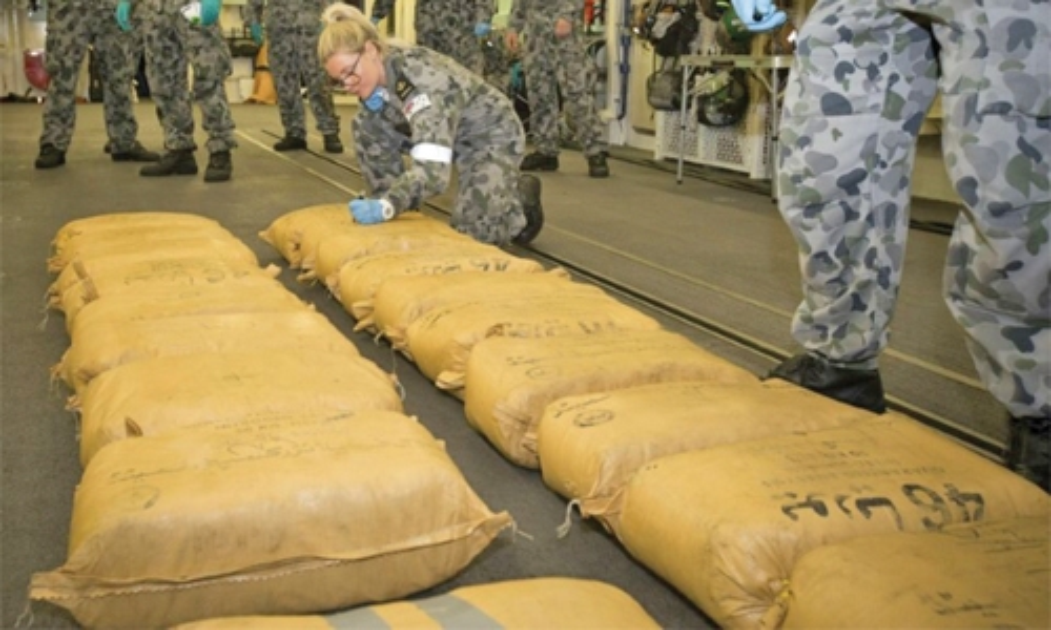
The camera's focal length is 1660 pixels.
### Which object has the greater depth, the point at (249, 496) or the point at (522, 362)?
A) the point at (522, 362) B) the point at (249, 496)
A

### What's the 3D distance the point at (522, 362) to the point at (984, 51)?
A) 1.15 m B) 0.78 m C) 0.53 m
A

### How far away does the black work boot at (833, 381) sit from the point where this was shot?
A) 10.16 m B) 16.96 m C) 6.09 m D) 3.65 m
D

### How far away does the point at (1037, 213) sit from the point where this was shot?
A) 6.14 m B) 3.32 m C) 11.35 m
B

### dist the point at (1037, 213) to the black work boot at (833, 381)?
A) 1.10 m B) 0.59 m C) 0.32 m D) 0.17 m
B

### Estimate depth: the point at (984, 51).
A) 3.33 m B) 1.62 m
A

